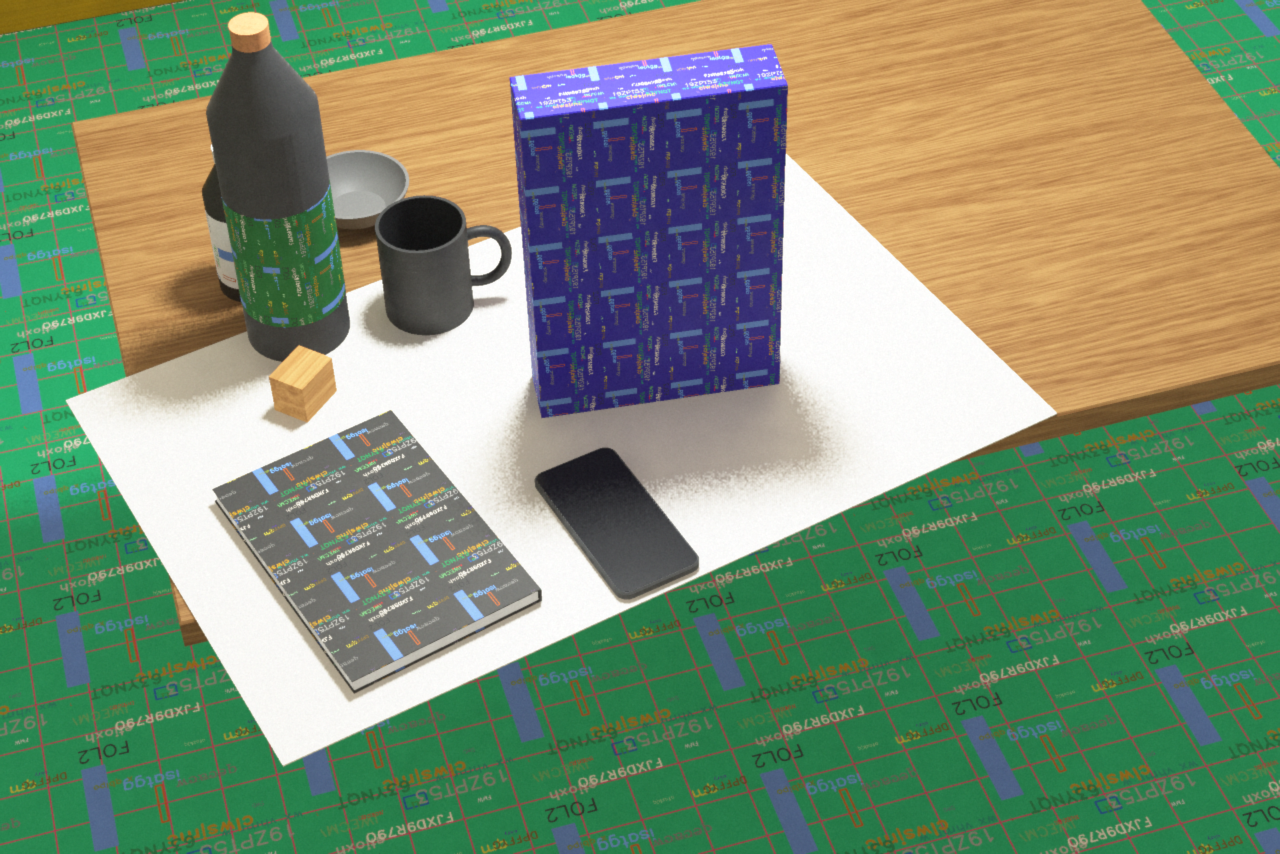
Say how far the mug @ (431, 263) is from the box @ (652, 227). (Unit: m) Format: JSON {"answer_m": 0.23}
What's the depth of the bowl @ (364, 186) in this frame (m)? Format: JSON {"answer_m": 2.11}
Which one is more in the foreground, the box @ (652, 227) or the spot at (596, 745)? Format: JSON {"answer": "box @ (652, 227)"}
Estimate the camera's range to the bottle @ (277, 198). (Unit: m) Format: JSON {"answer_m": 1.83}
